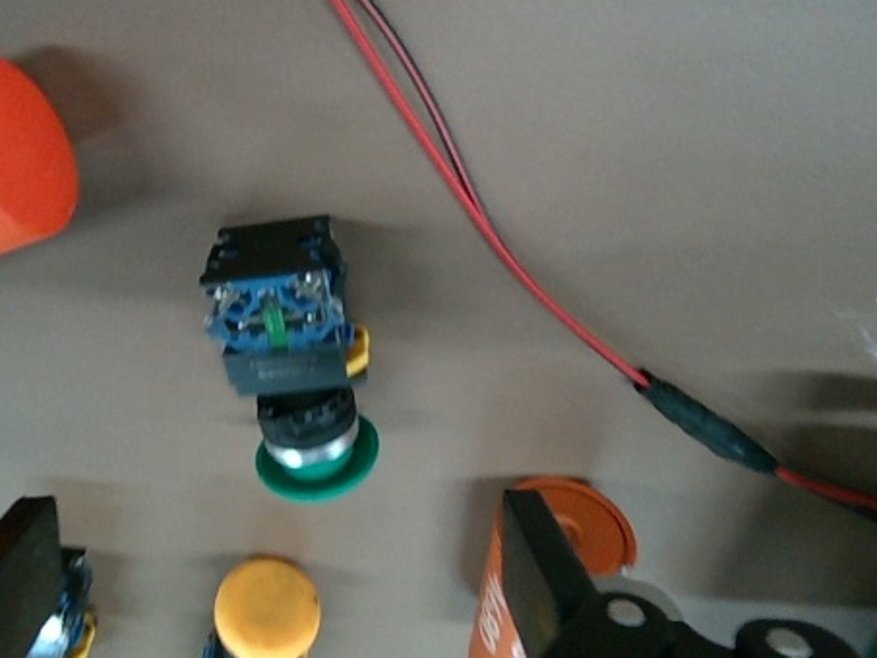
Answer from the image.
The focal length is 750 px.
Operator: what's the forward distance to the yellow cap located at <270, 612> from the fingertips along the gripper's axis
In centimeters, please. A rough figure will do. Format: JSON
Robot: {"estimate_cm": 10}
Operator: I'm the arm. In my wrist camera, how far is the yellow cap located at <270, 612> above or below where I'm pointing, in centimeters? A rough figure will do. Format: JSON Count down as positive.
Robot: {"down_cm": 9}
